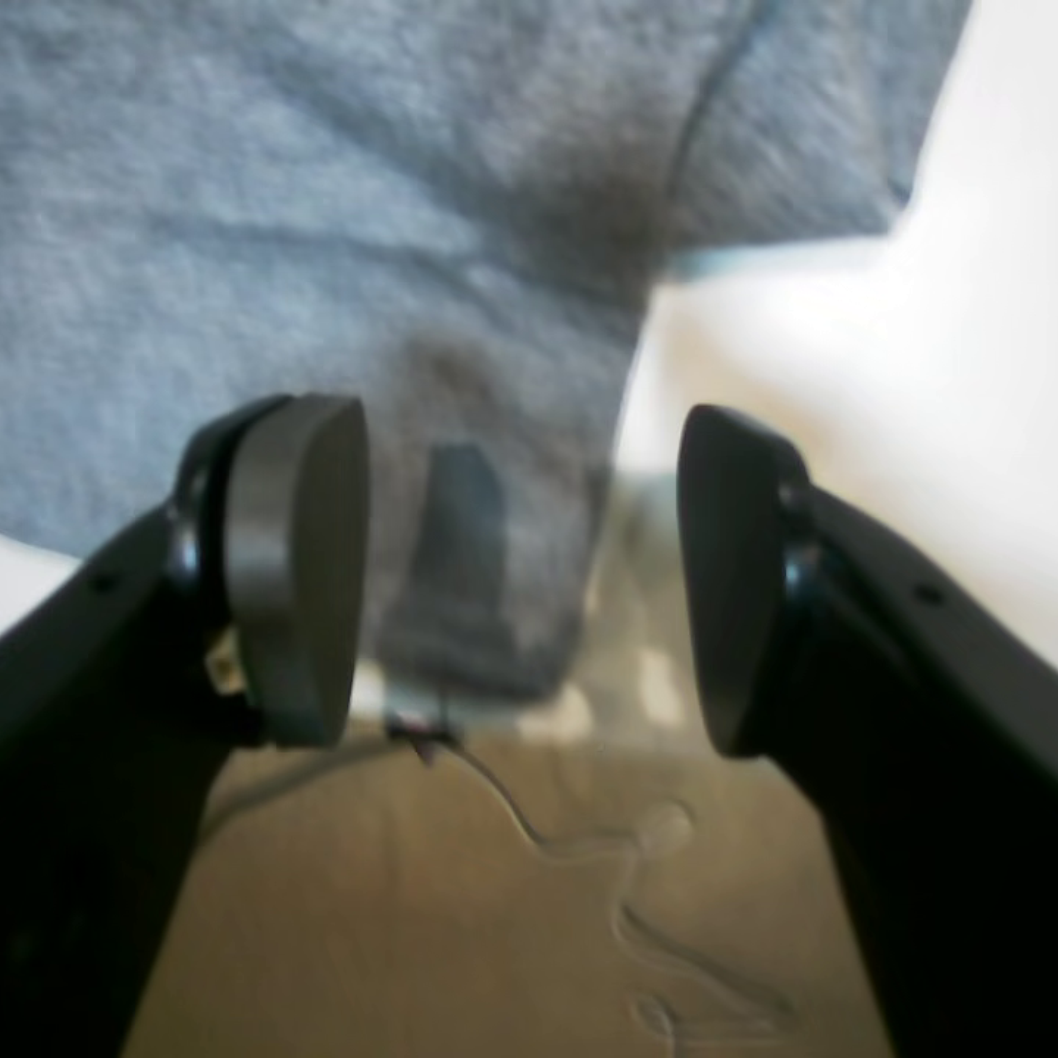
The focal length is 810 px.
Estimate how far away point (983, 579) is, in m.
0.170
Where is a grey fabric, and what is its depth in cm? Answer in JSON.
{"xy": [149, 210], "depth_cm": 17.7}
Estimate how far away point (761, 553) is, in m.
0.088
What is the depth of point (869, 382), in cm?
16.2
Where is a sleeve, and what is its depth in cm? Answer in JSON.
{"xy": [808, 122], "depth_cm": 14.7}
